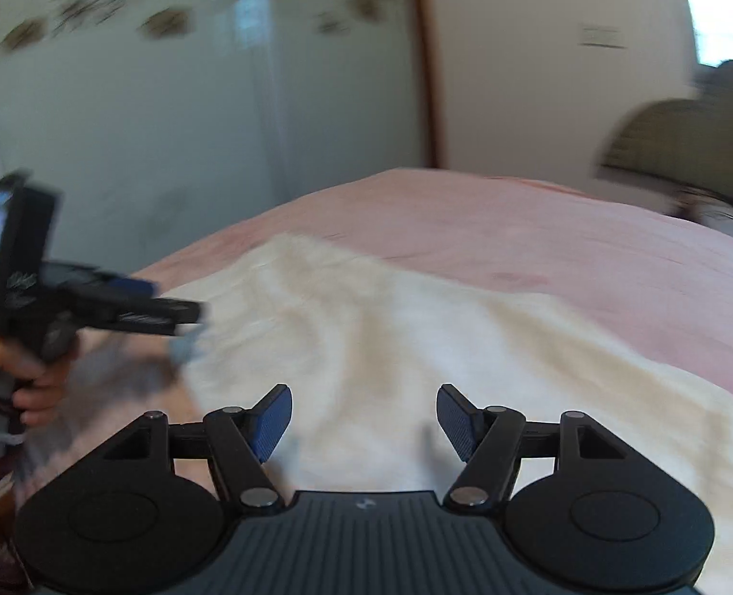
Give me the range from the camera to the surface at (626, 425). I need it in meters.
0.173 m
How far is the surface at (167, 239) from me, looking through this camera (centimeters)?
84.5 cm
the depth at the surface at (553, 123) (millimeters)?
1249 mm
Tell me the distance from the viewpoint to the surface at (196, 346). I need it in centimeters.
28.3 cm
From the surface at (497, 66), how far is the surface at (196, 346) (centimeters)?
164.5 cm
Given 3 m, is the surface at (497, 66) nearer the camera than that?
Yes
